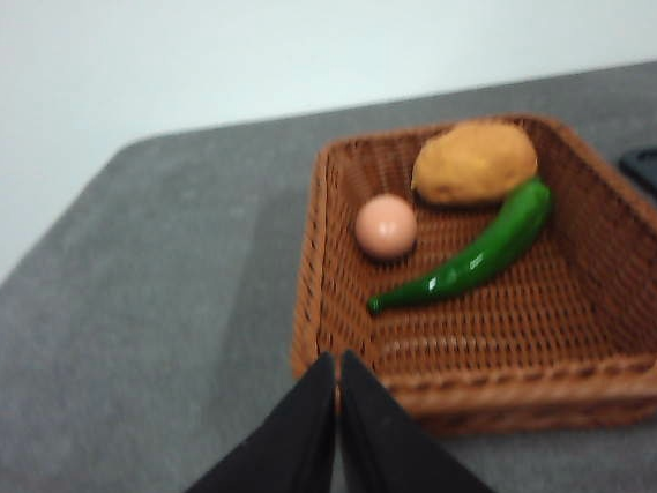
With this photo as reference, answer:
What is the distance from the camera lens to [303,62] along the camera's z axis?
2.218ft

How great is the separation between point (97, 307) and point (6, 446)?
0.389 ft

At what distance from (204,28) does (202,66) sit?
46 millimetres

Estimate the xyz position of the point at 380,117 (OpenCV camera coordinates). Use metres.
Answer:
(0.066, -0.164, 0.663)

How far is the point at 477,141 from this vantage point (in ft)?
1.228

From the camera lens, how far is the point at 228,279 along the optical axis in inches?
15.59

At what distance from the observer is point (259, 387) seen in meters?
0.299

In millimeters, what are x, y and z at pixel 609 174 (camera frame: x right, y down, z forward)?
(171, -44, 318)

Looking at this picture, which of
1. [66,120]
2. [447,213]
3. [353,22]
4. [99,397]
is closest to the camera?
[99,397]

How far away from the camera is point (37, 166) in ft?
2.414

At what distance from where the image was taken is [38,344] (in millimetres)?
366

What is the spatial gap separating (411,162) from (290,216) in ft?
0.384

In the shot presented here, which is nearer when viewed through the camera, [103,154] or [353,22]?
[353,22]

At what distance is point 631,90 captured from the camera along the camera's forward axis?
1.992 feet

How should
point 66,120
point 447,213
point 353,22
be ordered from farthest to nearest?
point 66,120 → point 353,22 → point 447,213

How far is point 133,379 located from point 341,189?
193 mm

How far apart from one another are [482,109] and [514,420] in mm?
472

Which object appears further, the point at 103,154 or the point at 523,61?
the point at 103,154

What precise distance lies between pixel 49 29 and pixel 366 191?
48.4 centimetres

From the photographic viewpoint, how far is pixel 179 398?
0.302m

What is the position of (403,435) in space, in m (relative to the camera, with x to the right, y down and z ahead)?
(0.012, 0.030, 0.084)

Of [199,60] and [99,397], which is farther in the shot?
[199,60]

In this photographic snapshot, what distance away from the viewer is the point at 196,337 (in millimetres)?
345
